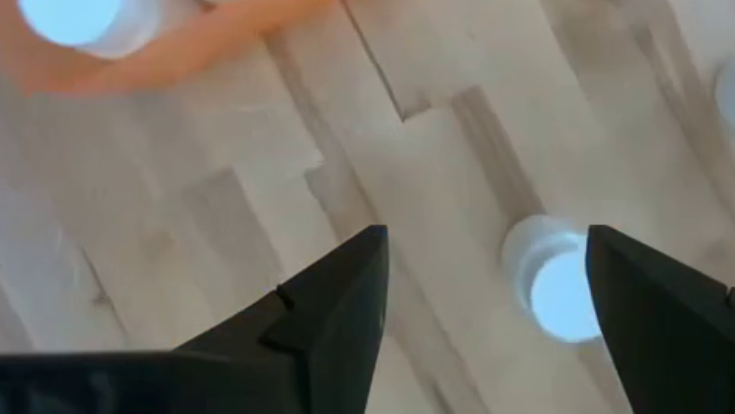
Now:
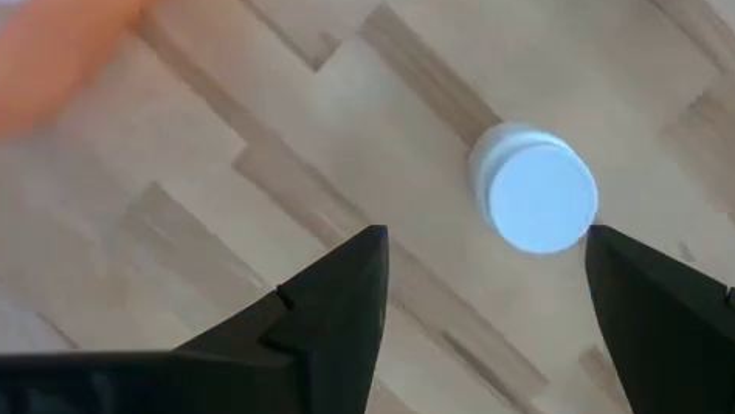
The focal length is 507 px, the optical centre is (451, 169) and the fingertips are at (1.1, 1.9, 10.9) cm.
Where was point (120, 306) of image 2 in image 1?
[154, 262]
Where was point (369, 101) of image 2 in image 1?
[438, 161]
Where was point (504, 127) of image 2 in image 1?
[549, 220]
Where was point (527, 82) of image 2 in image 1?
[577, 187]
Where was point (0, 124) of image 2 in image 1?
[135, 82]
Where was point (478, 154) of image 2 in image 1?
[519, 234]
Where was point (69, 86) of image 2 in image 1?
[192, 67]
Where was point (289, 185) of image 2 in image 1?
[345, 209]
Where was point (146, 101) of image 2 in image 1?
[251, 99]
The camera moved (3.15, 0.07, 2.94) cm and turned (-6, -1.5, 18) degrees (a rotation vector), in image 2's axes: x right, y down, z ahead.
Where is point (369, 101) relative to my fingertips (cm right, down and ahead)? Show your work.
Same point in image 1: (438, 161)
Lens distortion: small
With the camera's turn undone = (438, 161) rotated by (6, 1.5, -18) degrees = (441, 111)
Parallax in x = 441 - 369 = 72 px
Pixels from centre = 441 - 451 = -10 px
Depth = (focal length * move right - pixels from centre * move ahead) / parallax = (507 * 3.15 - (-10) * 2.94) / 72 = (1597.05 - (-29.4)) / 72 = 1626.45 / 72 = 22.6 cm
Right of the camera = (x - centre x) * depth / focal length = (369 - 451) * 22.6 / 507 = -3.7 cm
Down from the camera = (y - centre y) * depth / focal length = (101 - 169) * 22.6 / 507 = -3.0 cm
From the fingertips = (right, down, depth) - fingertips = (-3.7, -3.0, 22.6) - (1.1, 1.9, 10.9) = (-4.8, -4.9, 11.7) cm
Between the fingers? no
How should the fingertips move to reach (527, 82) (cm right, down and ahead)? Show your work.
Same point in image 1: (577, 187)
Lens distortion: small
With the camera's turn undone = (577, 187) rotated by (6, 1.5, -18) degrees = (583, 92)
Parallax in x = 583 - 527 = 56 px
Pixels from centre = 583 - 451 = 132 px
Depth = (focal length * move right - pixels from centre * move ahead) / parallax = (507 * 3.15 - 132 * 2.94) / 56 = (1597.05 - 388.08) / 56 = 1208.97 / 56 = 21.6 cm
Right of the camera = (x - centre x) * depth / focal length = (527 - 451) * 21.6 / 507 = 3.2 cm
Down from the camera = (y - centre y) * depth / focal length = (82 - 169) * 21.6 / 507 = -3.7 cm
From the fingertips = (right, down, depth) - fingertips = (3.2, -3.7, 21.6) - (1.1, 1.9, 10.9) = (2.1, -5.6, 10.7) cm
Between the fingers? no
